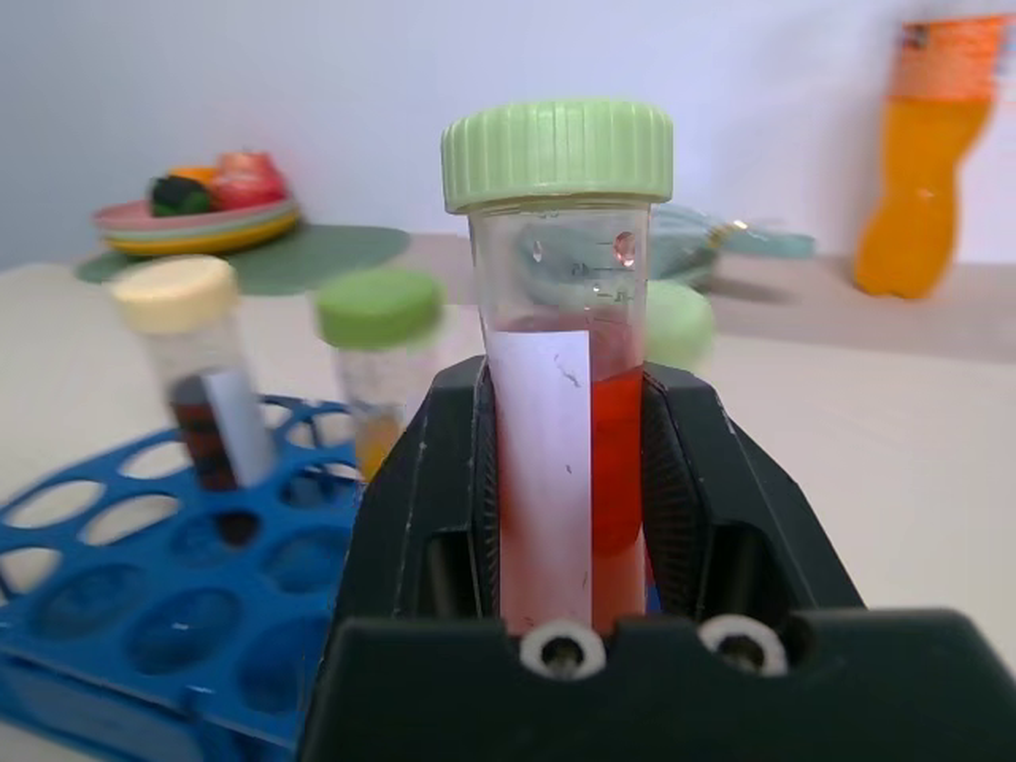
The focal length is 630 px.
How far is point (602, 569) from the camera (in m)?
0.094
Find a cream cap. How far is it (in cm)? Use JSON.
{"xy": [178, 294], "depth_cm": 17.4}
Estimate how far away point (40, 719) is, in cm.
16.4
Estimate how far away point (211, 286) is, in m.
0.180
